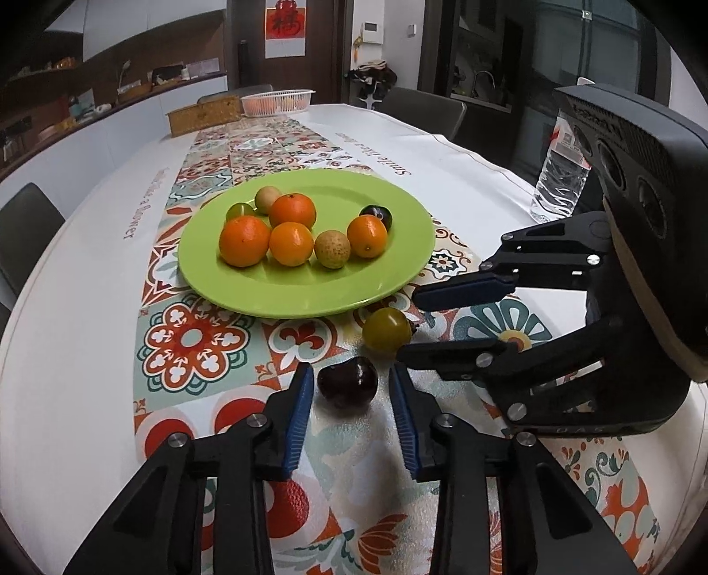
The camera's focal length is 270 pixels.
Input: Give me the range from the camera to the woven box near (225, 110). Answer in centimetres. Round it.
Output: 67 cm
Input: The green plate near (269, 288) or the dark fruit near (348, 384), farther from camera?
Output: the green plate
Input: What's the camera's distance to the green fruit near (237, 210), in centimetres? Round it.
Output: 21 cm
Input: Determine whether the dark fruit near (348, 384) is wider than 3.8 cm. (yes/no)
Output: no
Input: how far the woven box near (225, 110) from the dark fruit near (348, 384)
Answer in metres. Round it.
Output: 0.95 m
